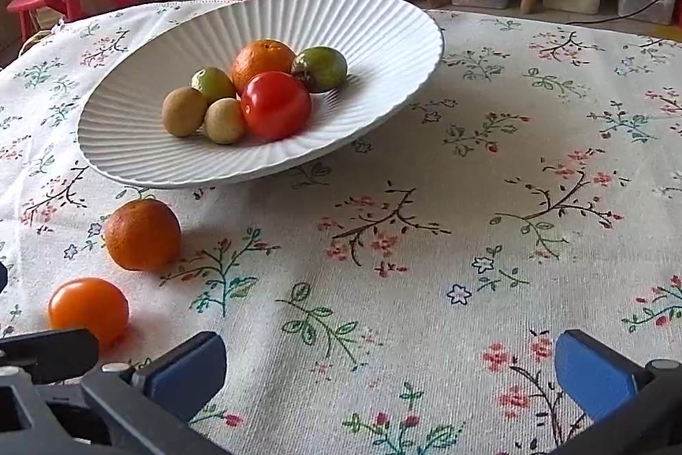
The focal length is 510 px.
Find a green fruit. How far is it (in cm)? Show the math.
Position in the image: (319, 68)
Opposite edges: (291, 70), (347, 70)
Size in the image = 347 − 291 = 56 px
Real size ≈ 3.2 cm
Depth = focal length × real size ÷ size in the image = 510 × 3.2 ÷ 56 = 29.1 cm
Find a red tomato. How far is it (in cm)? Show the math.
Position in the image: (274, 99)
Opposite edges: (243, 112), (309, 96)
Size in the image = √((309 − 243)² + (112 − 96)²) = 68 px
Real size ≈ 3.6 cm
Depth = focal length × real size ÷ size in the image = 510 × 3.6 ÷ 68 = 27.0 cm
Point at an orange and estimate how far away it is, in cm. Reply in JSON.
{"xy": [141, 235], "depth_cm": 20.5}
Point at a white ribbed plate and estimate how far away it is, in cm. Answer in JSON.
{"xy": [392, 44], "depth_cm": 29.0}
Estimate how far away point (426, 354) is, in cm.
18.2
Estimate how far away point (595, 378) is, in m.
0.11
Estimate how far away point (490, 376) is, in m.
0.17
